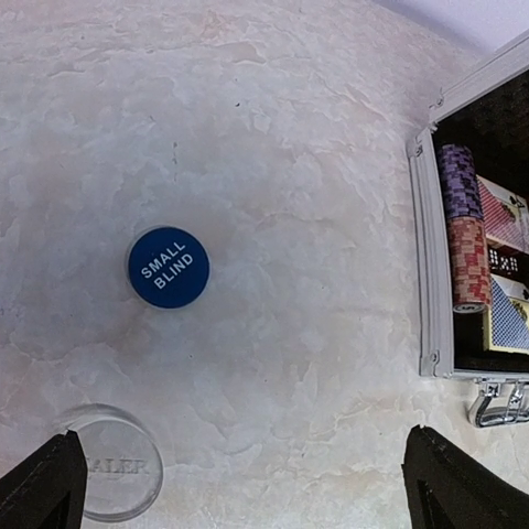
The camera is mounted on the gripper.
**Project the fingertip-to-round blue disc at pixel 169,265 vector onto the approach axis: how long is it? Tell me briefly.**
14.2 centimeters forward.

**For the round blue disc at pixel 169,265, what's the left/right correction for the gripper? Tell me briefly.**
Approximately 4.1 centimeters left.

